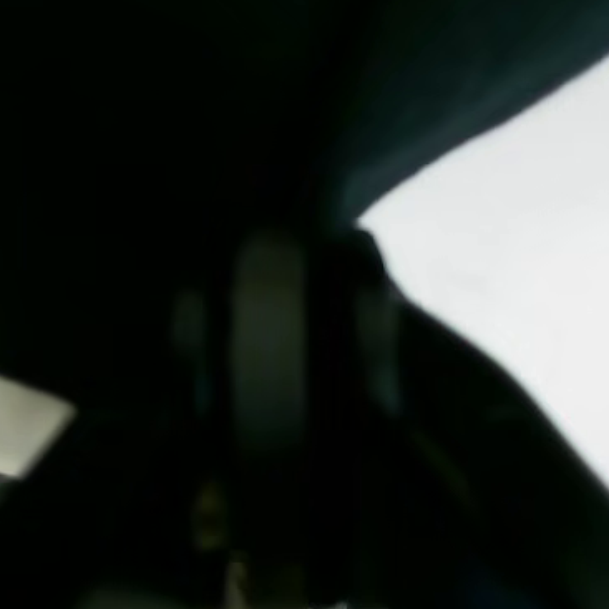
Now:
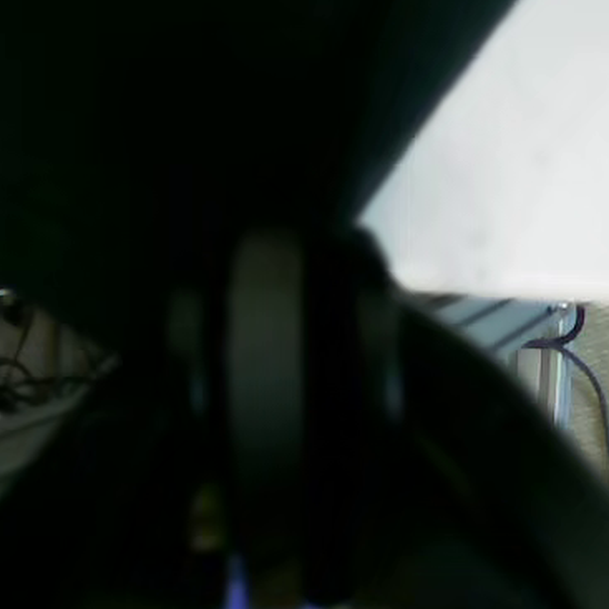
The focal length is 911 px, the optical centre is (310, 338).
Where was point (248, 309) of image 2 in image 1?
on the gripper
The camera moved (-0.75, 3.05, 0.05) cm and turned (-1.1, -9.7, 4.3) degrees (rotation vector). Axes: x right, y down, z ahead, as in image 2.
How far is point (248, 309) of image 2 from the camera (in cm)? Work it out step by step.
Same point in image 1: it moves with the camera, so can't triangulate
Depth by eye: about 9.1 cm
